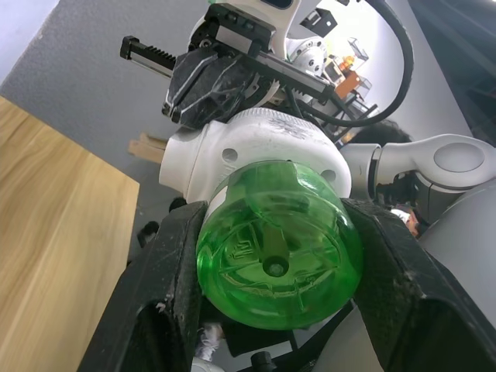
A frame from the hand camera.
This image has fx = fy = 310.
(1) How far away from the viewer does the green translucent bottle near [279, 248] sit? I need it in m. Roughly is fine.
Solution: Around 0.08 m.
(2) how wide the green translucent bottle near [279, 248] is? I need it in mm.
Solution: Around 41 mm.
